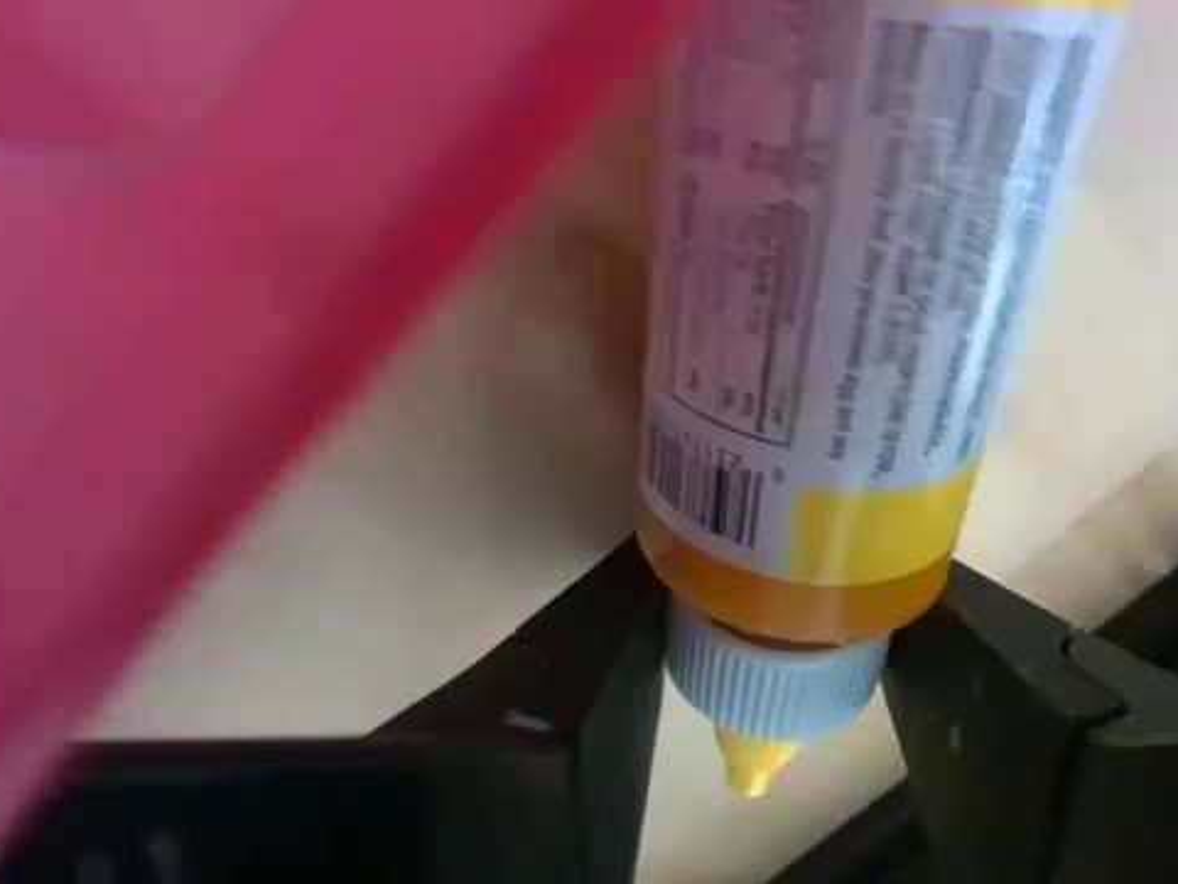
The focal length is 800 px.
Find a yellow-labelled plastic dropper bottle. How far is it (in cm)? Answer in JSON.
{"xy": [872, 320], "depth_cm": 6.5}
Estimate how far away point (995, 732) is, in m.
0.075
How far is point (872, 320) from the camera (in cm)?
6.5
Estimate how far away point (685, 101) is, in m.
0.066
